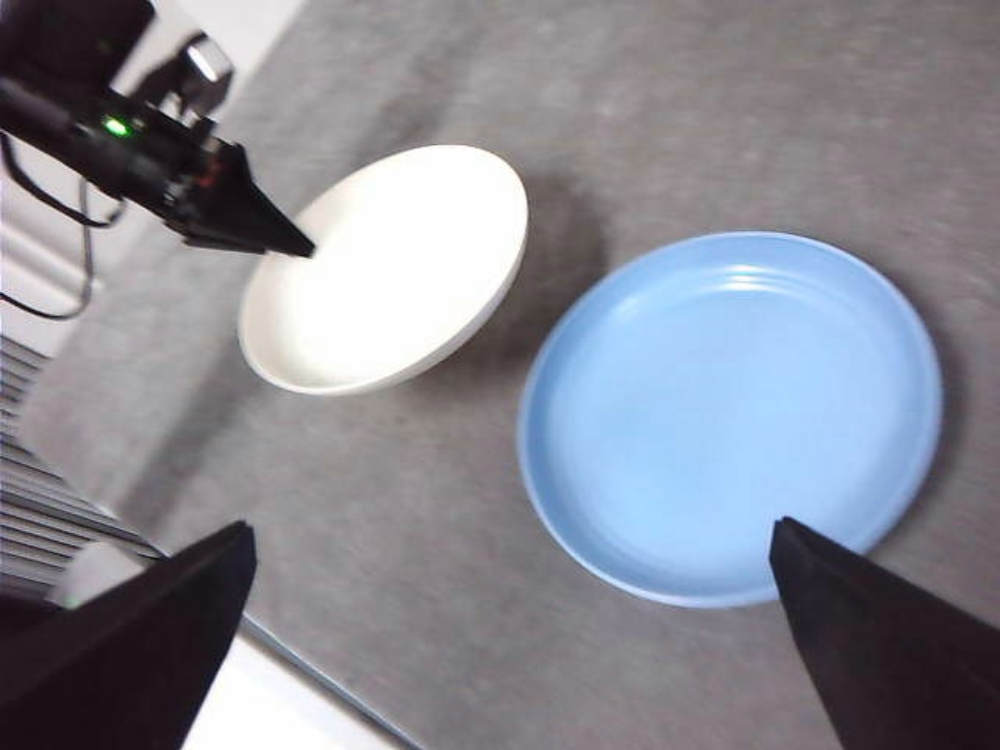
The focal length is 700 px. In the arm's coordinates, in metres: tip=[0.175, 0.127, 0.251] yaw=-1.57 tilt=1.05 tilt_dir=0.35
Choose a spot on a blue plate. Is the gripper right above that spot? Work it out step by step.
Blue plate: pixel (744, 378)
Spot straight below the gripper: (797, 720)
Error right in the picture ≈ 0.009 m (measured parallel to the ground, though from here the point appears left of the landing spot)
Error up in the picture ≈ 0.155 m
Picture right, in the arm's axes = (cos(yaw), sin(yaw)) = (cos(-1.57), sin(-1.57)) = (0.001, -1.000)
Picture up, in the arm's axes = (-sin(yaw), cos(yaw)) = (1.000, 0.001)
Move = error right · picture right + error up · picture up = 0.009 · (0.001, -1.000) + 0.155 · (1.000, 0.001) = (0.155, -0.009) m
New position = tip + move = (0.175, 0.127) + (0.155, -0.009) = (0.330, 0.118) m
Distance to move = √(0.155² + (-0.009)²) = 0.155 m
Lined up (within 0.02 m)? 0.155 ≥ 0.02, so no
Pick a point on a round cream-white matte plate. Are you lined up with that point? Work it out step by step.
Round cream-white matte plate: pixel (417, 235)
Spot straight below the gripper: (797, 720)
Error right in the picture ≈ -0.172 m
Error up in the picture ≈ 0.297 m
Picture right, in the arm's axes = (cos(yaw), sin(yaw)) = (cos(-1.57), sin(-1.57)) = (0.001, -1.000)
Picture up, in the arm's axes = (-sin(yaw), cos(yaw)) = (1.000, 0.001)
Move = error right · picture right + error up · picture up = -0.172 · (0.001, -1.000) + 0.297 · (1.000, 0.001) = (0.297, 0.172) m
New position = tip + move = (0.175, 0.127) + (0.297, 0.172) = (0.472, 0.299) m
Distance to move = √(0.297² + 0.172²) = 0.343 m
Lined up (within 0.02 m)? 0.343 ≥ 0.02, so no
